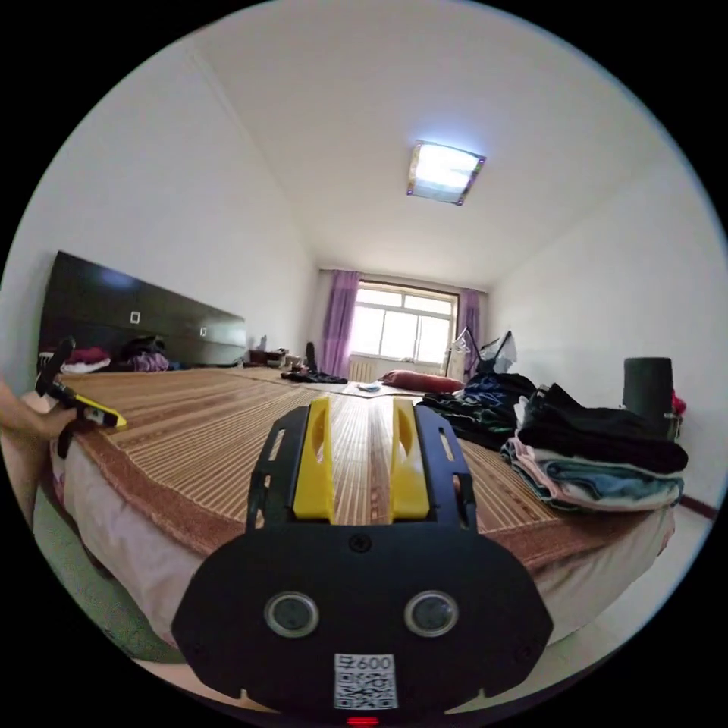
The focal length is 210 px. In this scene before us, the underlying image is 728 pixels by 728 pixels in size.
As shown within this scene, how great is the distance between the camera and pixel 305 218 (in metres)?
4.476

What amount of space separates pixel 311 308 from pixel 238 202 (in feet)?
15.045

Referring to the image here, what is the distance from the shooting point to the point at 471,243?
448.9 cm

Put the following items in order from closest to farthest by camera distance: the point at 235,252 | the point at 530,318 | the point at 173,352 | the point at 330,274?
1. the point at 173,352
2. the point at 235,252
3. the point at 530,318
4. the point at 330,274

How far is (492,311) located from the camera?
21.111 ft

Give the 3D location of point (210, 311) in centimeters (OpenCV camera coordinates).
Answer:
(-231.1, -93.5, 267.5)

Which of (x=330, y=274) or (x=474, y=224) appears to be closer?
(x=474, y=224)

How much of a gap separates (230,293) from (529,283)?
22.456 ft

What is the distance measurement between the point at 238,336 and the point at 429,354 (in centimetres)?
603.8

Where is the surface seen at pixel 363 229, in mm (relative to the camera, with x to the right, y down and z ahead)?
(-19, -3659, 4771)

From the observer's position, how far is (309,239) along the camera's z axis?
5389mm

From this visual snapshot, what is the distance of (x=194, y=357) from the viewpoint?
246.3 cm

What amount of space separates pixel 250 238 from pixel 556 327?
6444 millimetres

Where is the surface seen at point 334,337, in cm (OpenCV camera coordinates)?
(-101.7, -119.9, 712.9)

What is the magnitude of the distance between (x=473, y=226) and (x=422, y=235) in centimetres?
130.2

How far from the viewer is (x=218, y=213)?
222.7 centimetres

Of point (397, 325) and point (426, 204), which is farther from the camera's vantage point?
point (397, 325)

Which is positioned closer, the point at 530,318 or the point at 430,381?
the point at 430,381

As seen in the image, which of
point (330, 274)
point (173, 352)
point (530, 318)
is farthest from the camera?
point (330, 274)

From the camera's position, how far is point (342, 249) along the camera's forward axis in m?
5.814

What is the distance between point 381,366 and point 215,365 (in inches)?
209.05

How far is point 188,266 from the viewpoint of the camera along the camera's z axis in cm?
208.3

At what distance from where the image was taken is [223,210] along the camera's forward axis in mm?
2294
